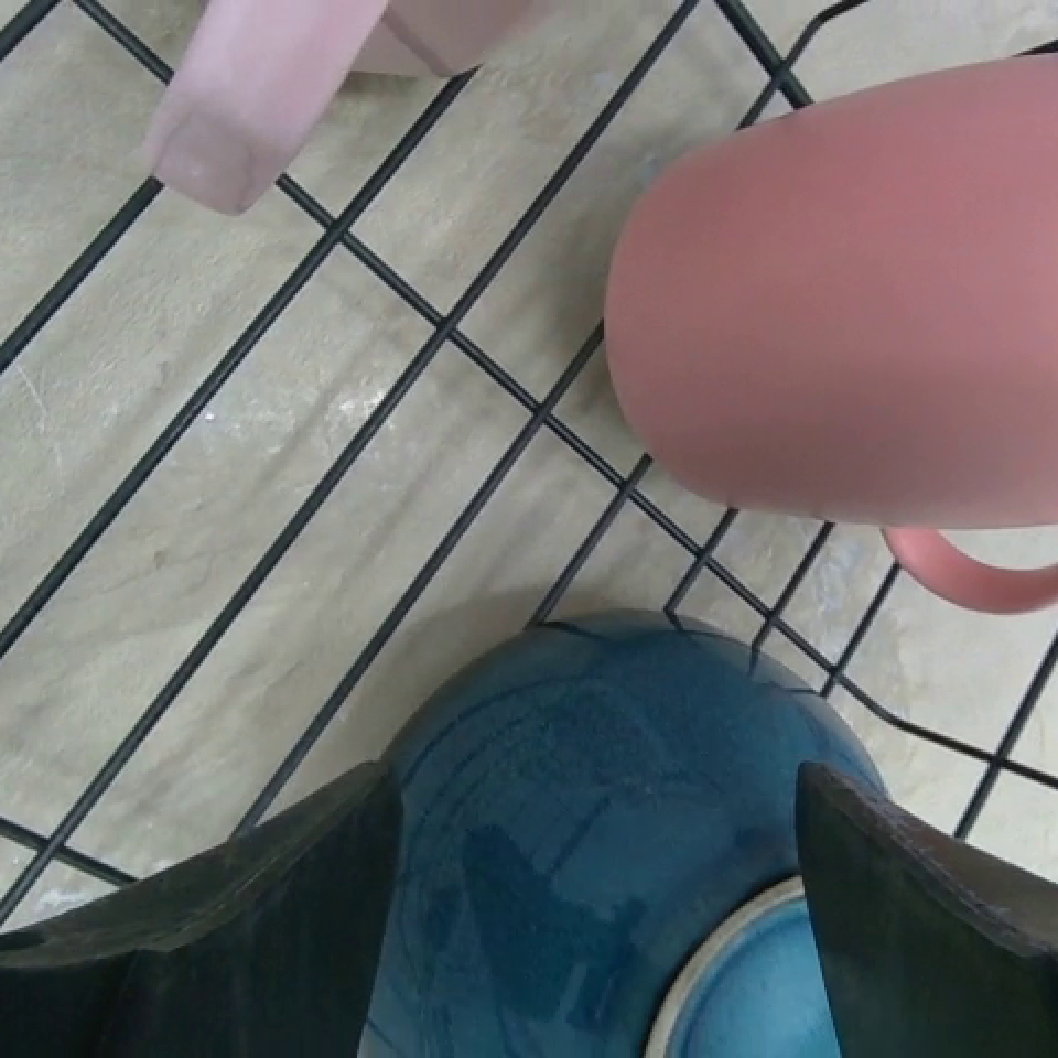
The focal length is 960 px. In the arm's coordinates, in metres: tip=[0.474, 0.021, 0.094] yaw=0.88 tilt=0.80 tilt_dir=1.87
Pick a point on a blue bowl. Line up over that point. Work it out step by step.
Blue bowl: pixel (598, 759)
Spot straight below the gripper: (518, 730)
Offset right in the picture: about 0.010 m
Offset up in the picture: about -0.004 m
Picture right, in the arm's axes = (cos(yaw), sin(yaw)) = (cos(0.88), sin(0.88)) = (0.637, 0.771)
Picture up, in the arm's axes = (-sin(yaw), cos(yaw)) = (-0.771, 0.637)
Move = offset right * picture right + offset up * picture up = 0.010 * (0.637, 0.771) + (-0.004) * (-0.771, 0.637) = (0.009, 0.005) m
Target = tip + move = (0.474, 0.021) + (0.009, 0.005) = (0.483, 0.026) m
Length of the move = sqrt(0.009^2 + 0.005^2) = 0.010 m
Lined up to begin with (within 0.02 m)? 0.010 < 0.02, so yes
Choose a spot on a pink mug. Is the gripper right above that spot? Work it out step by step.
Pink mug: pixel (968, 287)
Spot straight below the gripper: (518, 730)
Offset right in the picture: about 0.039 m
Offset up in the picture: about 0.072 m
Picture right, in the arm's axes = (cos(yaw), sin(yaw)) = (cos(0.88), sin(0.88)) = (0.637, 0.771)
Picture up, in the arm's axes = (-sin(yaw), cos(yaw)) = (-0.771, 0.637)
Move = offset right * picture right + offset up * picture up = 0.039 * (0.637, 0.771) + 0.072 * (-0.771, 0.637) = (-0.031, 0.076) m
Target = tip + move = (0.474, 0.021) + (-0.031, 0.076) = (0.443, 0.097) m
Length of the move = sqrt((-0.031)^2 + 0.076^2) = 0.082 m
Lined up (within 0.02 m)? 0.082 >= 0.02, so no
